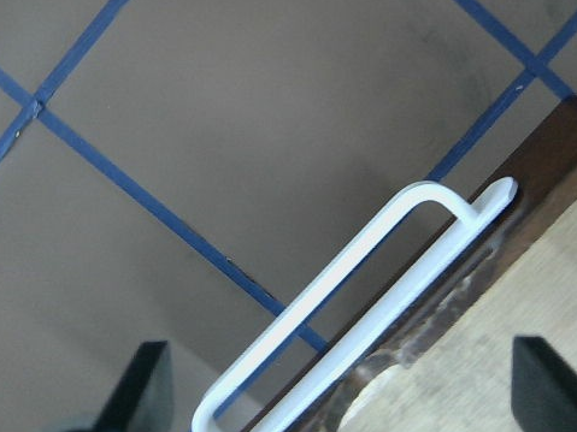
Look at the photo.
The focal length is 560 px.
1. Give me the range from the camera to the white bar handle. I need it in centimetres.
24.1
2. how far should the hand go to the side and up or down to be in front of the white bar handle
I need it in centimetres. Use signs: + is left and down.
-6.6, -2.1
